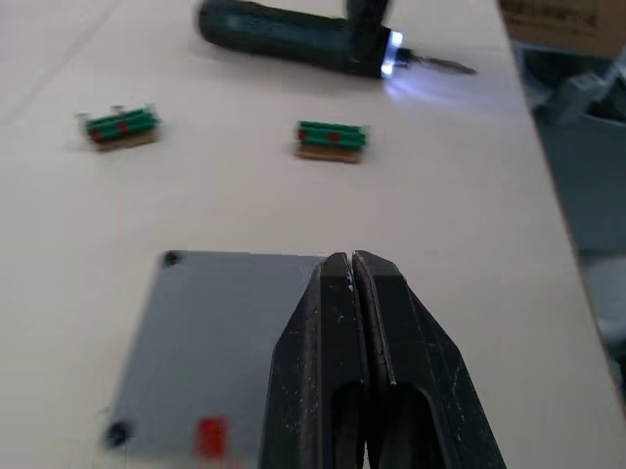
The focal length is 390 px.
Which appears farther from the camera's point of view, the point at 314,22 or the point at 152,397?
the point at 314,22

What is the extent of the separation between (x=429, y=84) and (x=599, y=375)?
9.42 inches

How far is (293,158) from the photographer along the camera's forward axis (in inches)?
10.50

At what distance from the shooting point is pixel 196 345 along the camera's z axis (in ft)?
0.435

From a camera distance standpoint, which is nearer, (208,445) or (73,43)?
(208,445)

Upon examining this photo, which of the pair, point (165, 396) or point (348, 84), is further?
point (348, 84)

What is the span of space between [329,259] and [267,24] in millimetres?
290

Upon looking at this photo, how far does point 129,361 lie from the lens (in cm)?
12.9

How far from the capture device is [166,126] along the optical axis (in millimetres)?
283

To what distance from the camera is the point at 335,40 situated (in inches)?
11.89

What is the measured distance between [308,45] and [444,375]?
0.302 m

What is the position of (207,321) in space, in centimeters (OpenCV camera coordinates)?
(-3.8, 3.1, 13.8)

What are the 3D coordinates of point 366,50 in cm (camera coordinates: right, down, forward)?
(4.2, -14.7, 30.4)

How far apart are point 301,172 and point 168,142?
99mm

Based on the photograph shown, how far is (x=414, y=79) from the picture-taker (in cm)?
32.2

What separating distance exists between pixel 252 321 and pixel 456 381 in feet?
0.292

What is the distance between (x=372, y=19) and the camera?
28.9cm

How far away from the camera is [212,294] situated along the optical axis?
5.66 inches

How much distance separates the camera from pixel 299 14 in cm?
31.5

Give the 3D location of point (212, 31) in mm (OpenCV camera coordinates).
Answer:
(-84, -170, 320)

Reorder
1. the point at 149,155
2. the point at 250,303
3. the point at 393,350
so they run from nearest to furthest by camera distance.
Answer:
the point at 393,350 < the point at 250,303 < the point at 149,155

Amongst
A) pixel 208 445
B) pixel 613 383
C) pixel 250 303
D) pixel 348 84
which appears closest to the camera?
pixel 208 445

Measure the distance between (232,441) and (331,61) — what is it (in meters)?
0.285
